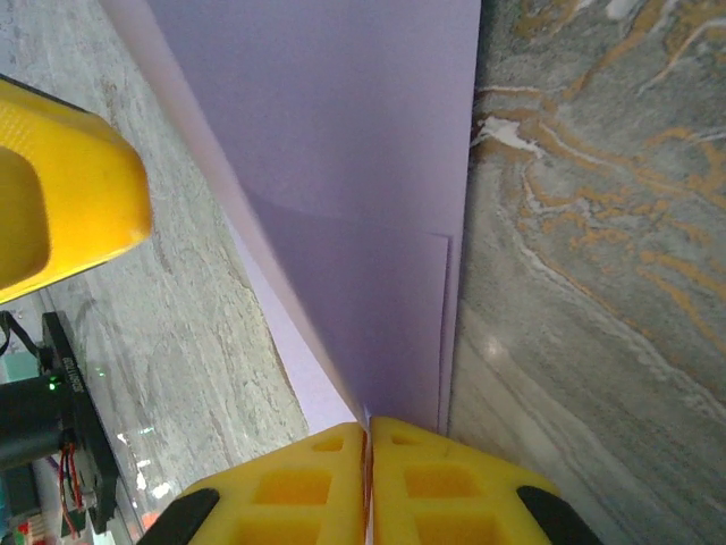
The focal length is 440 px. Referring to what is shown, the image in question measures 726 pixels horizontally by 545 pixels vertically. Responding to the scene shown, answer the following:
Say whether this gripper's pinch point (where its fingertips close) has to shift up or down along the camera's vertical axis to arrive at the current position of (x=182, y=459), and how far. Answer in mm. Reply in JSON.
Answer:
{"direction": "down", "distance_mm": 47}

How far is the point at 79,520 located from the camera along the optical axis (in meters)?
0.34

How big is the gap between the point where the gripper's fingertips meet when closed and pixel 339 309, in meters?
0.03

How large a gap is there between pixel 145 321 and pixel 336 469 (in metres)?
0.18

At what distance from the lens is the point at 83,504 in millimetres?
328

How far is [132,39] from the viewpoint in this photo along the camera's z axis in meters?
0.18

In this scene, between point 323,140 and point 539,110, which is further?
point 323,140

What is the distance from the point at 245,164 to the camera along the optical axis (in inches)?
4.83

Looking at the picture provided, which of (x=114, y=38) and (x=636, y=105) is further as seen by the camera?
(x=114, y=38)

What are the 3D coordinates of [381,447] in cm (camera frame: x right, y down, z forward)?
(0.3, 3.0, 7.6)

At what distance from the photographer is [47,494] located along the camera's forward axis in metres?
0.55

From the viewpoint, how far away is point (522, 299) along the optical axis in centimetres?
7.1

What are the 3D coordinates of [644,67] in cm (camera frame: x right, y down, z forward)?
(3.6, -2.6, 5.6)

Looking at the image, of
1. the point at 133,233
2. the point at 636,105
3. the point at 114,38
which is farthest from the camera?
the point at 114,38

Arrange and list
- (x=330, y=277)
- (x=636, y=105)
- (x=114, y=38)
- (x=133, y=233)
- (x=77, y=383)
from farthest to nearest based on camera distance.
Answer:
(x=77, y=383) > (x=114, y=38) > (x=330, y=277) > (x=133, y=233) > (x=636, y=105)

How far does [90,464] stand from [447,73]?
35.5 centimetres

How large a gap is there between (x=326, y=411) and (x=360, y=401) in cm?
1.7

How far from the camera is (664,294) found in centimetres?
5.7

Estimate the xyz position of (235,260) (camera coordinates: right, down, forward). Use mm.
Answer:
(-41, -4, 141)

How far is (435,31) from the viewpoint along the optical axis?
7.4 centimetres

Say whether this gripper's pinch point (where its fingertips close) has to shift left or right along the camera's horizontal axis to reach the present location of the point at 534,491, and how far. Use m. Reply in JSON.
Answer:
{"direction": "right", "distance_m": 0.023}

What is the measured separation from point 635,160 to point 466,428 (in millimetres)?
52

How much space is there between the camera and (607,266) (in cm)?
6.2

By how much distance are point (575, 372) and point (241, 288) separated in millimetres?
102

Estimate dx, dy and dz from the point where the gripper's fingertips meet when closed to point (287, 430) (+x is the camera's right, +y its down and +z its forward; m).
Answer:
(-0.023, 0.010, 0.034)

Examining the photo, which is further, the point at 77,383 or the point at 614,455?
the point at 77,383
